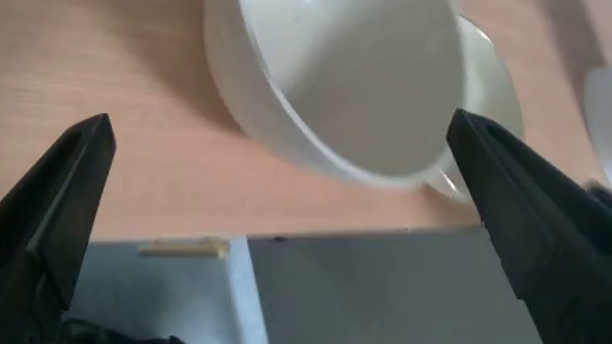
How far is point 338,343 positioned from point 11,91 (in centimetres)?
78.3

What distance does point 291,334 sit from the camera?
0.943 meters

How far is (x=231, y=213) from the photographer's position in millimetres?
209

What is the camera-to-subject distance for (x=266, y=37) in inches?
9.49

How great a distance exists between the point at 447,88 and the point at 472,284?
0.468 m

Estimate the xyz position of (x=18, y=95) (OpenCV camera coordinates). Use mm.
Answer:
(-106, -28, 154)

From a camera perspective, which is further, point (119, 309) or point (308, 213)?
point (119, 309)

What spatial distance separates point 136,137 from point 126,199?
2.7 cm

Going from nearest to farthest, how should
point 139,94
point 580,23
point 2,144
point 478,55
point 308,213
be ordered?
1. point 2,144
2. point 139,94
3. point 308,213
4. point 478,55
5. point 580,23

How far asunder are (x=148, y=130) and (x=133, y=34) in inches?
1.77

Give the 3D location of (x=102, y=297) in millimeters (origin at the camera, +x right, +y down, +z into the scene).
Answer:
(-411, 254, 886)

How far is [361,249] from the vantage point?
0.778 meters

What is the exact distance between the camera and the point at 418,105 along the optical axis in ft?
0.787

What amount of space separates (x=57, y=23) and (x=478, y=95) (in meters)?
0.323

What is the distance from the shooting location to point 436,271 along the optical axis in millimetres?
679

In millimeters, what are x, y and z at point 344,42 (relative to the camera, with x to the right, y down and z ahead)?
(22, -74, 260)

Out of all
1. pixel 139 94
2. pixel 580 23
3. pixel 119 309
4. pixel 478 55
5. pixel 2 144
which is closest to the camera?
pixel 2 144

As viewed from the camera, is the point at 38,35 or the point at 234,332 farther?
the point at 234,332

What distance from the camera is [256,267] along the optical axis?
1.005 metres

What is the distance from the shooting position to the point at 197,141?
0.204 metres

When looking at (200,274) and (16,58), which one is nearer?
(16,58)

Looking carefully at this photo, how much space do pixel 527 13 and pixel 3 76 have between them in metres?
0.554

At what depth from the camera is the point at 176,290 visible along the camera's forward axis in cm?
99.6
